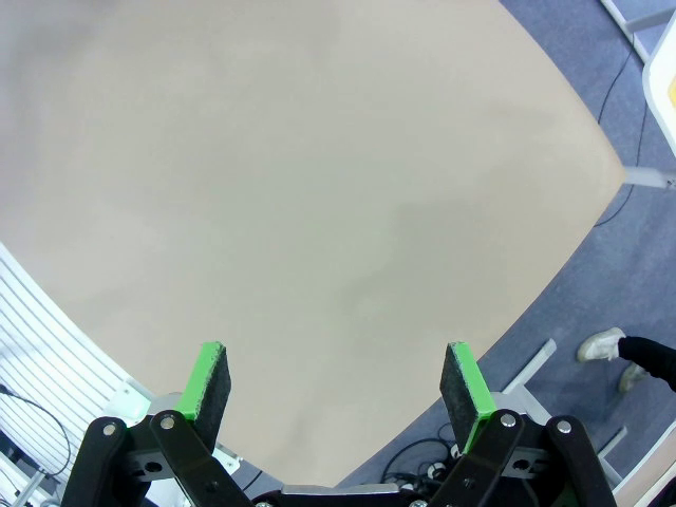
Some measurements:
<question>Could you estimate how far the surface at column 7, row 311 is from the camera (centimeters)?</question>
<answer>Looks like 49.6 centimeters.</answer>
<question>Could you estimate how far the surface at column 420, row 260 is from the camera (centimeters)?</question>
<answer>Looks like 39.3 centimeters.</answer>
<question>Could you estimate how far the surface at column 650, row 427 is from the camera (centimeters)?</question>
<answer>Looks like 167.8 centimeters.</answer>
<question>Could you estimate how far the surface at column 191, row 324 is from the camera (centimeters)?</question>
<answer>Looks like 38.8 centimeters.</answer>
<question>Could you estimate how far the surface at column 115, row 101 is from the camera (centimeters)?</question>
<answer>Looks like 33.0 centimeters.</answer>
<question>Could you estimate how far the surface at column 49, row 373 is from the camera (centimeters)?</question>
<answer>Looks like 52.9 centimeters.</answer>
